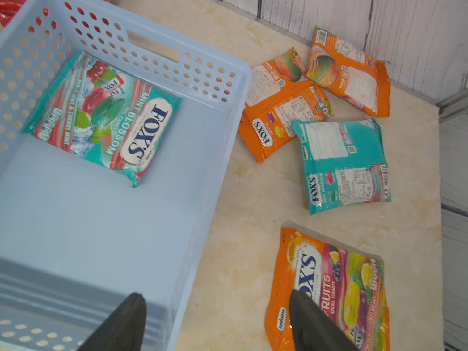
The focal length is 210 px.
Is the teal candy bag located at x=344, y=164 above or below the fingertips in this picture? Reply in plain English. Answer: In the picture, the teal candy bag located at x=344, y=164 is above the fingertips.
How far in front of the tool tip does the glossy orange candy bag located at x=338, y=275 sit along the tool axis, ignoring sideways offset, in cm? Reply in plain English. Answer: I'd say 13.0 centimetres.
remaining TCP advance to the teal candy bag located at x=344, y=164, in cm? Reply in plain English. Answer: About 22.3 centimetres along the axis.
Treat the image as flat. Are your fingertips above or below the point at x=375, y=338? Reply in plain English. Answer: In the image, the fingertips are above the point at x=375, y=338.
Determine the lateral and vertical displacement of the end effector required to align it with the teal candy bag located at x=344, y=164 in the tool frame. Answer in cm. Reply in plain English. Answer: In gripper coordinates, pointing the fingers straight at the teal candy bag located at x=344, y=164 calls for a shift of 18.6 centimetres to the right and 3.4 centimetres down.
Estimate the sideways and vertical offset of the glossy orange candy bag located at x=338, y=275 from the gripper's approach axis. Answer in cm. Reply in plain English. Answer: You'd move 15.7 centimetres to the right and 14.2 centimetres down.
